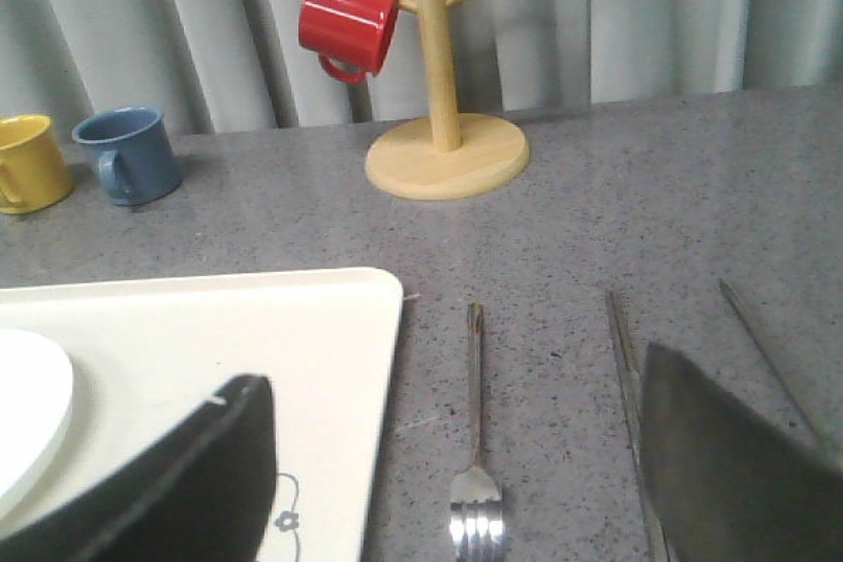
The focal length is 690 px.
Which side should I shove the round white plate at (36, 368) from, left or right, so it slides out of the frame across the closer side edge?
right

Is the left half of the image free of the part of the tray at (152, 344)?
no

